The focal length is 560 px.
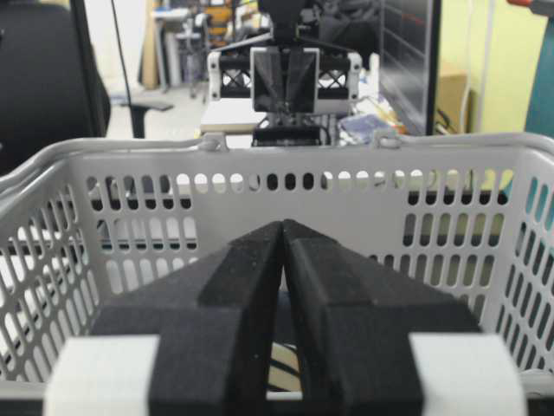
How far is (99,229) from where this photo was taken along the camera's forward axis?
17.10 inches

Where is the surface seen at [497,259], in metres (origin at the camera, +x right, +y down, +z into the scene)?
(0.174, 0.034, 0.438)

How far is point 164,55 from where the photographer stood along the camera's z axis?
412.5cm

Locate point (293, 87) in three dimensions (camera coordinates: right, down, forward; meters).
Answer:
(0.017, -0.107, 0.471)

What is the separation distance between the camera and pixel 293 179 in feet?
1.352

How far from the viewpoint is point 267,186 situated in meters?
0.432

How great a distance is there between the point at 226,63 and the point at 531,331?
32.9cm

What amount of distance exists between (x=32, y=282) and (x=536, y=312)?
1.087ft

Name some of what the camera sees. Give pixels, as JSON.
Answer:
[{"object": "basket wall", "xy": [174, 173]}]

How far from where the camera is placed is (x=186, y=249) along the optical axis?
453mm

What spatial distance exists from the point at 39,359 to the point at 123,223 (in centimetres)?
12.2

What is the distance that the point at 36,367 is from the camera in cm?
35.2

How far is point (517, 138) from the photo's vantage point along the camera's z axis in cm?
40.8

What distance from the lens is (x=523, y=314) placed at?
0.397 meters

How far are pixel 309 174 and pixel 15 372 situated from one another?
0.235m
